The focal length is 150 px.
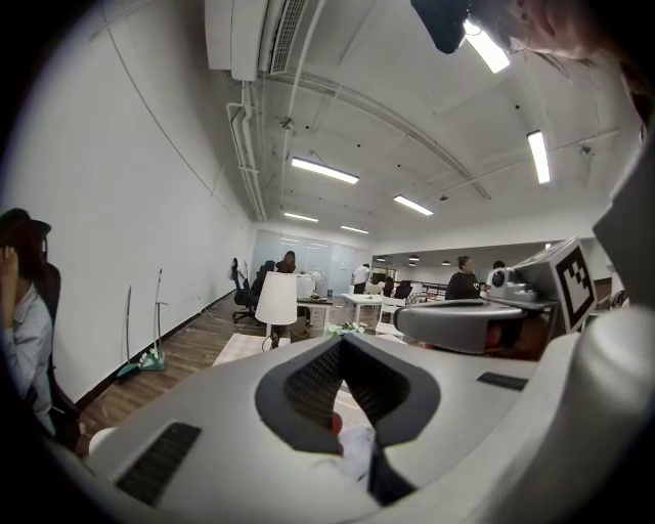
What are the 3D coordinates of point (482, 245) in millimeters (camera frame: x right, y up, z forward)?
(3567, 307, 3022)

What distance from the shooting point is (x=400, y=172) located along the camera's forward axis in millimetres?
3151

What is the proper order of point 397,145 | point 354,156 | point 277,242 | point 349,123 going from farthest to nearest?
point 277,242 > point 354,156 > point 397,145 > point 349,123

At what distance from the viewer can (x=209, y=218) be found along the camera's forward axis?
6.813ft

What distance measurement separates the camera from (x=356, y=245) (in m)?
6.16

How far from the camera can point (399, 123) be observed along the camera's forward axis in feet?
5.66

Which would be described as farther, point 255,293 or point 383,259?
point 383,259

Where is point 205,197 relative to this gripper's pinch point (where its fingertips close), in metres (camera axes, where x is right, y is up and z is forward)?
(-2.004, 0.957, 1.682)

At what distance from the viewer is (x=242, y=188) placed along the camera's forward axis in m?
3.31

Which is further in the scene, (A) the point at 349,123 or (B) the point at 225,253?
(B) the point at 225,253

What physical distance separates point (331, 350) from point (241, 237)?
4.96m

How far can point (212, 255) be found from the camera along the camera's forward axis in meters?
2.42

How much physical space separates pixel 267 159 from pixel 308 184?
1424 mm

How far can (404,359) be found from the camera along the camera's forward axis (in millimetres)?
62

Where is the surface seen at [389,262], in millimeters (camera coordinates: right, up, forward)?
(2001, -201, 5983)

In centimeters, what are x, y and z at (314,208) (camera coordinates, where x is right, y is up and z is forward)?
(-93.3, 189.1, 572.5)

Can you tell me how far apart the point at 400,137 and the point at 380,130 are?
0.38 meters

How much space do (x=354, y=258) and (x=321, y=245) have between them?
139.3cm

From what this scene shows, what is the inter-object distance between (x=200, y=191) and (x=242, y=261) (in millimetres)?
1377

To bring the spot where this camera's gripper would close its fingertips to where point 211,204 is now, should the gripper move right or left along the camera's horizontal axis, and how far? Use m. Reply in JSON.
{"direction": "left", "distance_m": 2.099}

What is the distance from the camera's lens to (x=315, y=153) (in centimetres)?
288.0

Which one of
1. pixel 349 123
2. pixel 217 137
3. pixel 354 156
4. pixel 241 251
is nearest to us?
pixel 217 137

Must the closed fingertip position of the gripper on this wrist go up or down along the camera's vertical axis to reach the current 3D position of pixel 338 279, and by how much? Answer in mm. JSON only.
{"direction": "down", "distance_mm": 809}

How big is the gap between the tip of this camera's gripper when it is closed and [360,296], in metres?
2.62

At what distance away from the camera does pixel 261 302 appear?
0.50 m

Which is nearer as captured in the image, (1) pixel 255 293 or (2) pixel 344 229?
(1) pixel 255 293

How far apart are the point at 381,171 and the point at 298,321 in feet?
11.93
